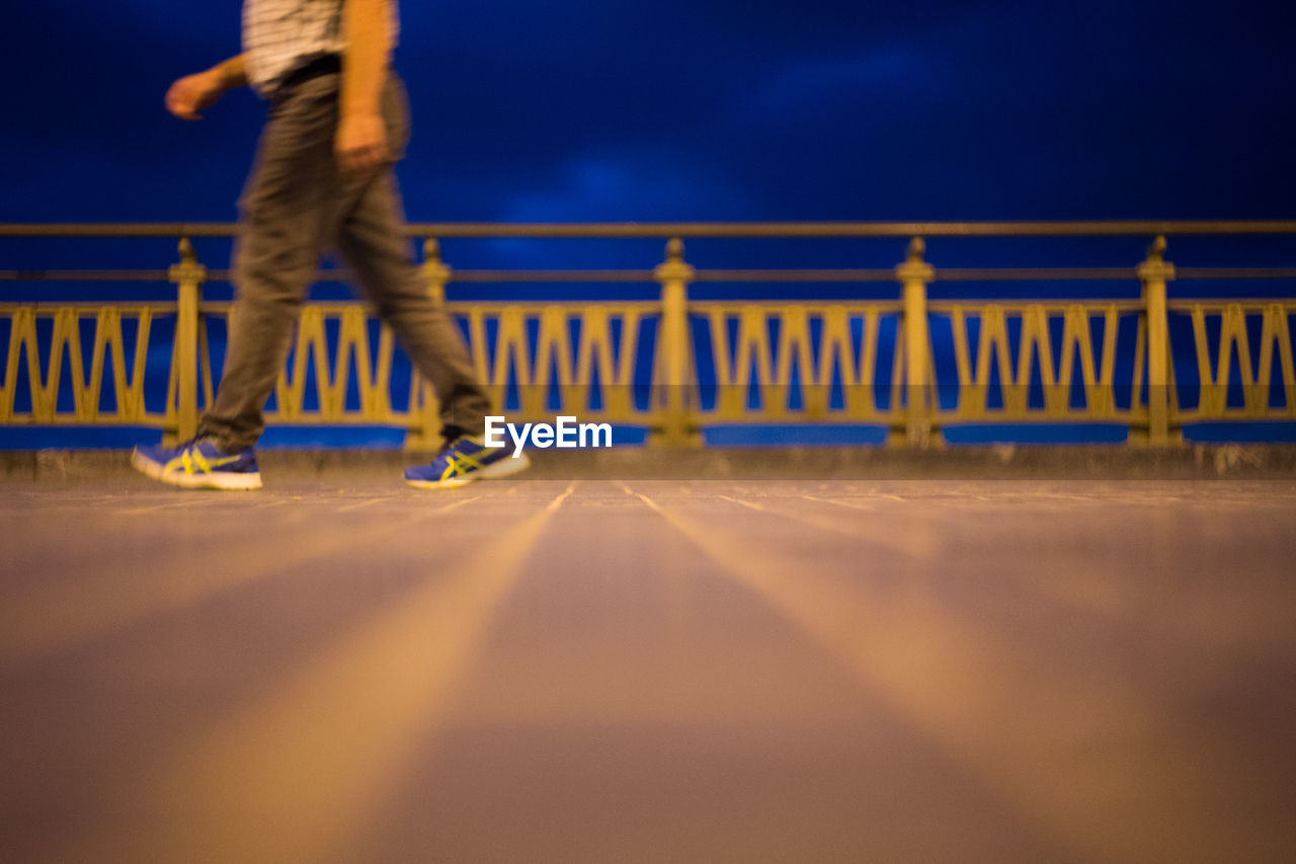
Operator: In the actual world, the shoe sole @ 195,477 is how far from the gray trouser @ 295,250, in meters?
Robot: 0.59
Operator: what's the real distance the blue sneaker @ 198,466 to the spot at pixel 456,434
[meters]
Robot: 0.64
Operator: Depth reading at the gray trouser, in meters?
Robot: 3.92
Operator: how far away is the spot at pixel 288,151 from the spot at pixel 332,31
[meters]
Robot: 0.30
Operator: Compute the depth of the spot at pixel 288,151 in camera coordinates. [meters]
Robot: 3.86
